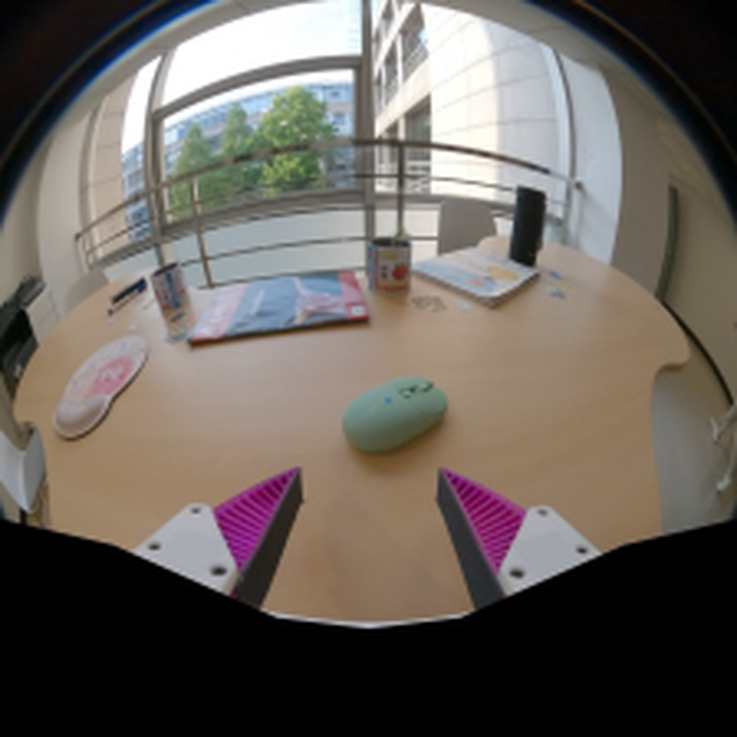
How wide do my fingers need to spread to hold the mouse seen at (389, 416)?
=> Roughly 5.4 cm
